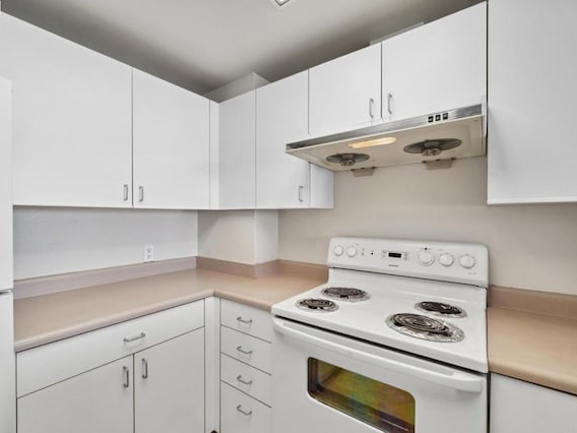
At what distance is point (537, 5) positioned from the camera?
1.00 metres

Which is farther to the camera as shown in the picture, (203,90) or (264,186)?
(203,90)

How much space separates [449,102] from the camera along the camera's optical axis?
3.83 feet

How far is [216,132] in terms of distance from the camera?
1.93 metres

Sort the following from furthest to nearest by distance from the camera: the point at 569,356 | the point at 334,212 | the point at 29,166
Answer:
the point at 334,212 > the point at 29,166 > the point at 569,356

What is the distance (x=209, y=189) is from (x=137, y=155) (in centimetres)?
52

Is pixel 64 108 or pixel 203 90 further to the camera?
pixel 203 90

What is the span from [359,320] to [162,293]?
1.06 meters

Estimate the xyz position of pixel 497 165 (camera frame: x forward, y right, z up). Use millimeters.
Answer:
(1071, 780, 193)

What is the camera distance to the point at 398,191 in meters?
1.62

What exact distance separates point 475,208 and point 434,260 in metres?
0.33

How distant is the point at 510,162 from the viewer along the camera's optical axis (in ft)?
3.45

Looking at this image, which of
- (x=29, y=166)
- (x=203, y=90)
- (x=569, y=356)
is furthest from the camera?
(x=203, y=90)

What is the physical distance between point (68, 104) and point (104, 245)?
873 millimetres

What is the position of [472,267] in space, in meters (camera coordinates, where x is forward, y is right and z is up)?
(1.32, 0.85, -0.24)

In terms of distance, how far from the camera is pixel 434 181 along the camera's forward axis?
1.52 meters

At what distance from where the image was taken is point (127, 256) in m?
1.83

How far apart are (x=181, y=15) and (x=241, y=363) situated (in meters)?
1.81

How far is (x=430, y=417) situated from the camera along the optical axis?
2.99ft

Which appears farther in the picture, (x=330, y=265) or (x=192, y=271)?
(x=192, y=271)

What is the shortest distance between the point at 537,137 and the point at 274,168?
1.16 meters

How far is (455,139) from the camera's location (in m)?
1.17

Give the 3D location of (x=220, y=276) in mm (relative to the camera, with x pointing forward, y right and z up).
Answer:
(1913, -480, -425)
